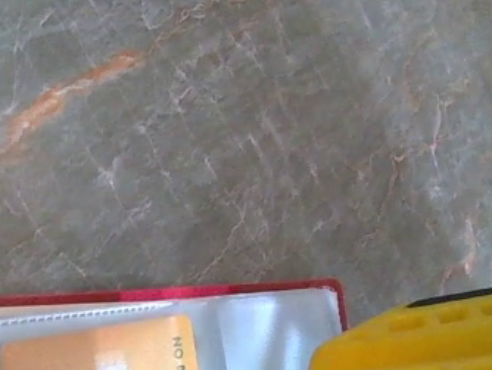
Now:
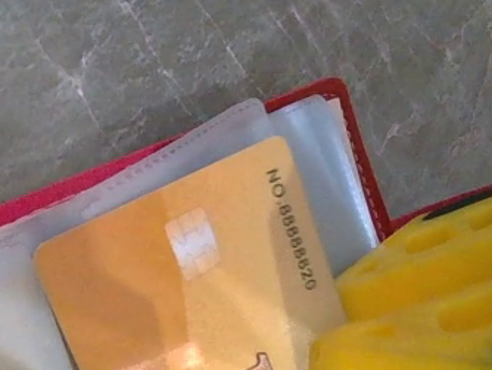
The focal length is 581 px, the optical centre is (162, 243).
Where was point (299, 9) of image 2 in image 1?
[254, 136]
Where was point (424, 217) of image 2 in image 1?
moved
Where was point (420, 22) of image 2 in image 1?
[339, 150]
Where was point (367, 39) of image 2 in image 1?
[301, 159]
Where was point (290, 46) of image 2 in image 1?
[247, 161]
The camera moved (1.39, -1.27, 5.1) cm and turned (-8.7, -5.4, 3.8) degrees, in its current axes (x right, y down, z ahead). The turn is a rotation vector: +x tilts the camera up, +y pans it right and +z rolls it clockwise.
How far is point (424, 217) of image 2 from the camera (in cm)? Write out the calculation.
In image 1: it moved, so can't triangulate
Depth by eye ≈ 13.7 cm
